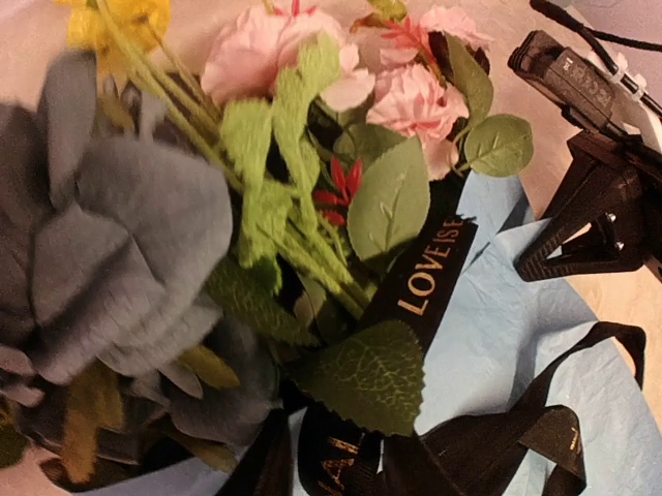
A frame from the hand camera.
Question: Distance of the spot at pixel (342, 239) relative to the spot at pixel (627, 409)? (Unit: mm) Reply in plain English.
Answer: Estimated: 218 millimeters.

Question: Is the spot at pixel (342, 239) or the spot at pixel (627, 409) the nearer one? Reply in plain English.
Answer: It's the spot at pixel (342, 239).

Question: What's the depth of the spot at pixel (457, 415) in this frame? (Unit: mm) Reply in plain English.
Answer: 138 millimeters from the camera.

Question: What distance separates the spot at pixel (270, 430) from the camera? (Unit: mm) Reply in plain English.
Answer: Depth: 83 millimeters.

Question: farther from camera: the spot at pixel (598, 211) or the spot at pixel (555, 316)? Reply in plain English.
Answer: The spot at pixel (555, 316), I'd say.

Question: Need depth of the spot at pixel (354, 223) from the camera. (Unit: mm) Reply in plain English.
Answer: Close to 141 millimeters.

Question: What's the as-the-crow-flies distance from the spot at pixel (457, 415) to the spot at pixel (555, 316)? (Unit: mm) Reply in plain English.
Answer: Around 107 millimeters, point to point.

